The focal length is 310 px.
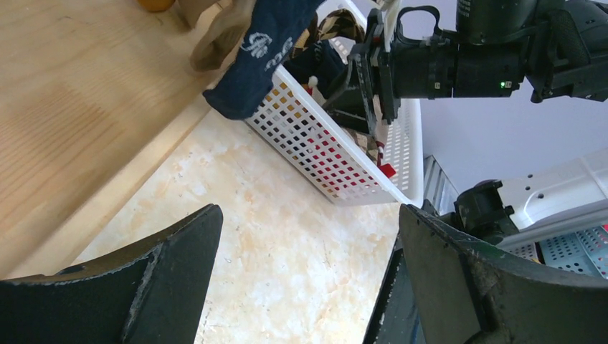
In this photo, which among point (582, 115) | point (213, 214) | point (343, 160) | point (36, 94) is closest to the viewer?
point (213, 214)

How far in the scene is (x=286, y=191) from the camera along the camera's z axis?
1.199 feet

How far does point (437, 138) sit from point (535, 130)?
0.208 metres

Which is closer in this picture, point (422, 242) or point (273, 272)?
point (422, 242)

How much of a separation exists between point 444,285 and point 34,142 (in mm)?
258

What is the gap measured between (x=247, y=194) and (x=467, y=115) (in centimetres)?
62.5

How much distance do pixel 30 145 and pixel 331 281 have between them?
0.296 meters

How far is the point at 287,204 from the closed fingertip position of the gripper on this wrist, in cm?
21.0

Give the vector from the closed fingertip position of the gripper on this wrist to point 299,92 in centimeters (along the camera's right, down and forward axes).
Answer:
(-0.9, -9.1, 13.0)

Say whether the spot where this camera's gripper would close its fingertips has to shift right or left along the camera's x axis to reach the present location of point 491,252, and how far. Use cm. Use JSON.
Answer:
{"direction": "right", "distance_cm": 5.2}

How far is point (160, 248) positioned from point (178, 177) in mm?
199

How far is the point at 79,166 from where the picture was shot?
21.8 cm

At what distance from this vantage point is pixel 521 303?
6.0 centimetres

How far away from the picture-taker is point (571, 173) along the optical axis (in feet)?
1.359

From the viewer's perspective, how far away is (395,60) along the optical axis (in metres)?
0.298

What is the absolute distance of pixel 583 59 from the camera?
241mm

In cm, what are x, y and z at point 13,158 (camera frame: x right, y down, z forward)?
(-18.7, -0.8, 19.5)

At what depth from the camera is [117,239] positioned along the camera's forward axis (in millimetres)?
220

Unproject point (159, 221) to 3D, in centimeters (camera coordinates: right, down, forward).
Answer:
(-12.0, 4.0, 24.7)

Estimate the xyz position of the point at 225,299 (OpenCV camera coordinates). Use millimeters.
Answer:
(-70, 106, 257)

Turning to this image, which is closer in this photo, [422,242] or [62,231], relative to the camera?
[422,242]

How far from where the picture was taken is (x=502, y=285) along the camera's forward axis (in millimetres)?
67

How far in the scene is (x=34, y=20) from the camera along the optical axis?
0.241 metres

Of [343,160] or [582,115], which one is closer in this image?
[343,160]

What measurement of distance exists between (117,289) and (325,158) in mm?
288

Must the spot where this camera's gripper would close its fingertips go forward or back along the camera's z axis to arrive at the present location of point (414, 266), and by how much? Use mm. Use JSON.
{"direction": "back", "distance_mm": 26}

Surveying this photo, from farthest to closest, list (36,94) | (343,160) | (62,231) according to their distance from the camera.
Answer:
1. (343,160)
2. (36,94)
3. (62,231)
